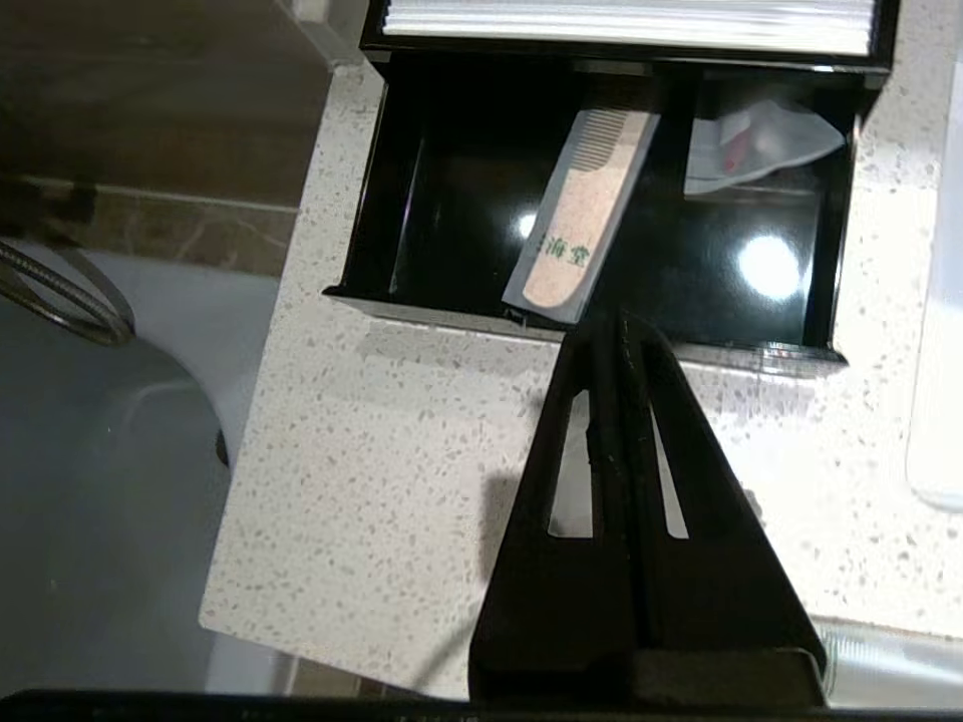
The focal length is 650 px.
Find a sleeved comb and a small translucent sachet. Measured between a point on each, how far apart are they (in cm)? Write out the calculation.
Sleeved comb: pixel (582, 216), depth ≈ 30.4 cm
Small translucent sachet: pixel (755, 140), depth ≈ 28.1 cm
Offset across the image ≈ 7.9 cm
Depth offset = 30.4 − 28.1 = 2.3 cm
Straight-line distance = √(offset across the image² + depth offset²) = √(7.9² + 2.3²) = 8.2 cm
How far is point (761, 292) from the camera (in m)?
0.297
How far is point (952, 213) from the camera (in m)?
0.293
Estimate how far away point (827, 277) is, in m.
0.261
